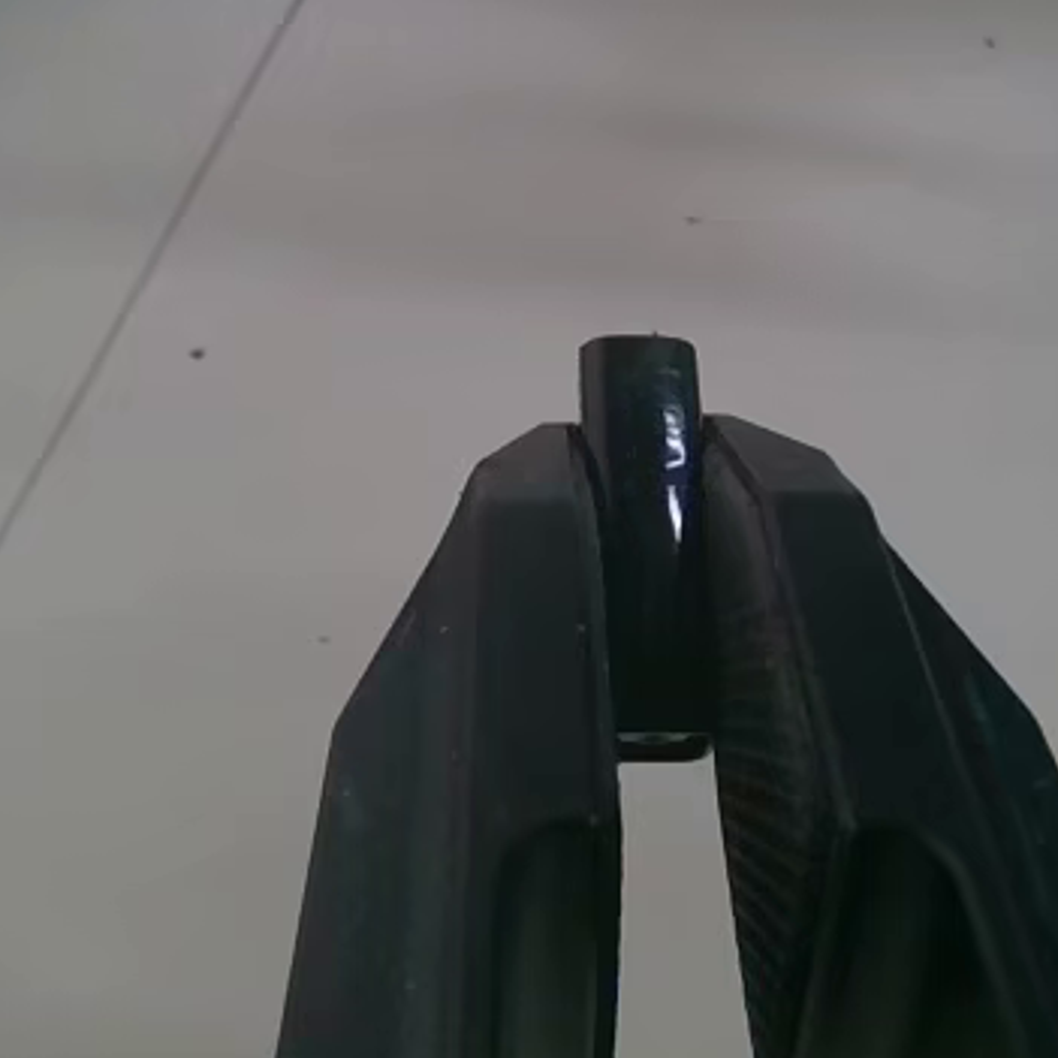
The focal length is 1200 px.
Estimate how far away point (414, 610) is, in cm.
7.4
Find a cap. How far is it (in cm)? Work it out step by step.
Location: (640, 429)
Endpoints: (637, 335), (651, 760)
Span in pixels = √((651 − 637)² + (760 − 335)²) = 425 px
Actual span ≈ 3.2 cm
Depth = focal length × actual span / span in pixels = 1200 × 3.2 / 425 = 9.0 cm
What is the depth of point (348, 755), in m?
0.068
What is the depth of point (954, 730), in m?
0.063
